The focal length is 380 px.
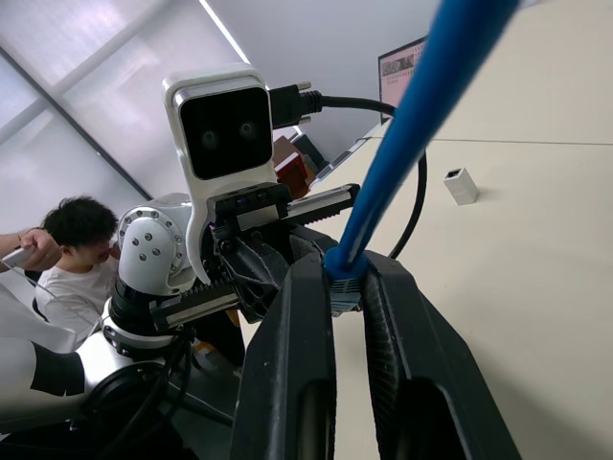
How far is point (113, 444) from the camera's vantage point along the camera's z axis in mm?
290

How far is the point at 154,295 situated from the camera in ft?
0.932

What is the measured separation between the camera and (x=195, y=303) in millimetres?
177

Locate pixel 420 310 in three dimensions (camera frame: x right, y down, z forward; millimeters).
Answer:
(22, 15, 69)

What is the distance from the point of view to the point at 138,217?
0.878 ft

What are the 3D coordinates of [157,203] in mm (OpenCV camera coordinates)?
(-104, -20, 270)

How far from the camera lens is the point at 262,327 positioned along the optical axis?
0.227ft

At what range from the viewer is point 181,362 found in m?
0.322

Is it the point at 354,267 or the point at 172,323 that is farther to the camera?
the point at 172,323

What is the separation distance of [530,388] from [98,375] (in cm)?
30.2

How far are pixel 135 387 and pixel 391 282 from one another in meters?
0.290

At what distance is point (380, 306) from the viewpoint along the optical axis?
0.236 ft

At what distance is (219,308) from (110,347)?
0.591ft

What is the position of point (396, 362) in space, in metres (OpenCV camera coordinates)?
(0.015, 0.021, 0.061)

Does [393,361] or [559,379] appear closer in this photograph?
[393,361]

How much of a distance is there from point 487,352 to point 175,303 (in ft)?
0.637

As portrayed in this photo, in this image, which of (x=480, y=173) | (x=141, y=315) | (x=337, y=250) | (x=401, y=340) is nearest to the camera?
(x=401, y=340)

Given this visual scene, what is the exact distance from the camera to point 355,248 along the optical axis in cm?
7.9

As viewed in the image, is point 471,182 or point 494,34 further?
point 471,182

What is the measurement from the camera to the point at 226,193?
0.180 metres

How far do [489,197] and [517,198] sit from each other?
0.093ft

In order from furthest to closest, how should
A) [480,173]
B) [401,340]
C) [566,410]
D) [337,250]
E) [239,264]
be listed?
1. [480,173]
2. [566,410]
3. [239,264]
4. [337,250]
5. [401,340]
